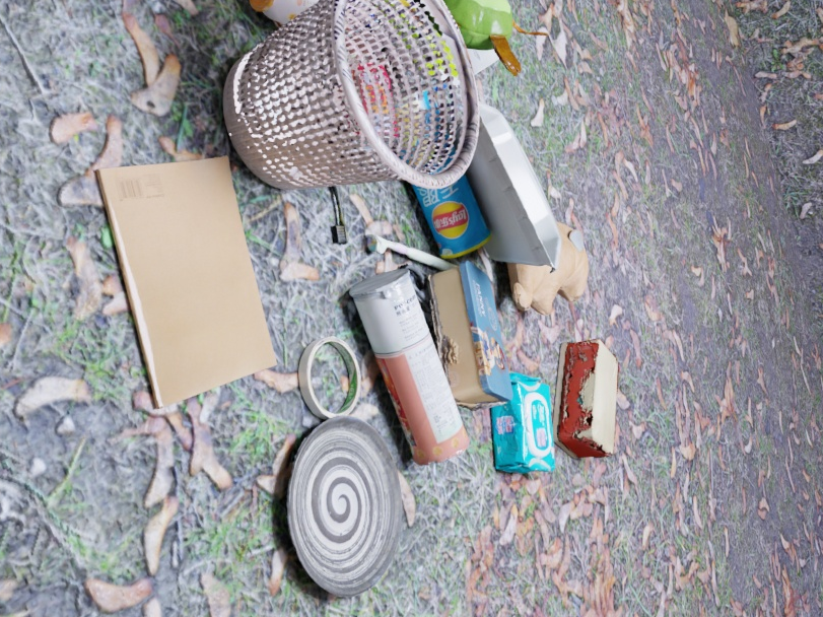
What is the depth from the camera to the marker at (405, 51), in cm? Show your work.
Edges: (354, 56), (455, 56)
Real size across the line of sight ≈ 12.5 cm
Size in pixels = 455 - 354 = 101 px
Focal length ≈ 930 px
Depth = focal length · real size / size in pixels = 930 · 12.5 / 101 = 115.1 cm
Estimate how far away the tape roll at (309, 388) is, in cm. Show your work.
Edges: (328, 336), (328, 419)
Real size across the line of sight ≈ 8.7 cm
Size in pixels = 419 - 336 = 83 px
Depth = focal length · real size / size in pixels = 930 · 8.7 / 83 = 97.5 cm
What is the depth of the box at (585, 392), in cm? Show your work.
Edges: (587, 340), (583, 457)
Real size across the line of sight ≈ 17.7 cm
Size in pixels = √((587 - 583)² + (457 - 340)²) = 117 px
Depth = focal length · real size / size in pixels = 930 · 17.7 / 117 = 140.7 cm
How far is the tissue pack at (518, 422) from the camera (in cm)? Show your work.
Edges: (518, 373), (525, 473)
Real size across the line of sight ≈ 13.5 cm
Size in pixels = √((525 - 518)² + (473 - 373)²) = 100 px
Depth = focal length · real size / size in pixels = 930 · 13.5 / 100 = 125.5 cm
